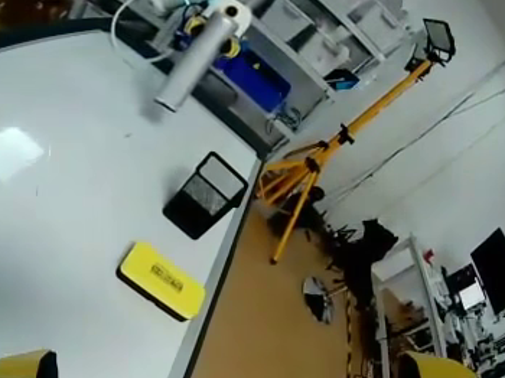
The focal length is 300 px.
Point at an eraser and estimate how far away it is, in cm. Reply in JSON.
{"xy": [160, 282], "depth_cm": 35.3}
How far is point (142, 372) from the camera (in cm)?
29.7
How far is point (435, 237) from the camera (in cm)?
269.1
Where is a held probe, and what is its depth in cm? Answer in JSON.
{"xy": [182, 68], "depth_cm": 44.3}
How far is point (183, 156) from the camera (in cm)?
57.5
